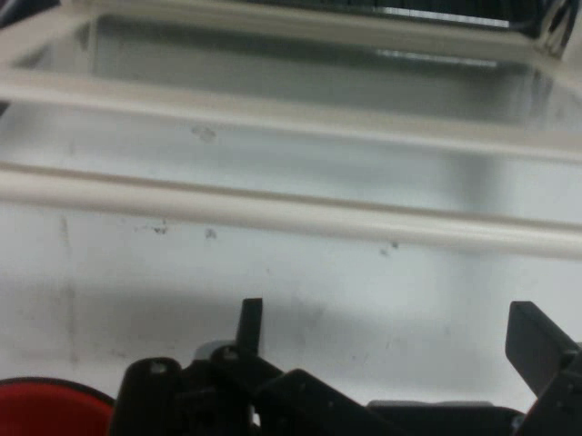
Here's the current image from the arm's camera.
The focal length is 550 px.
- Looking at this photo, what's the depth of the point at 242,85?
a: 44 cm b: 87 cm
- a
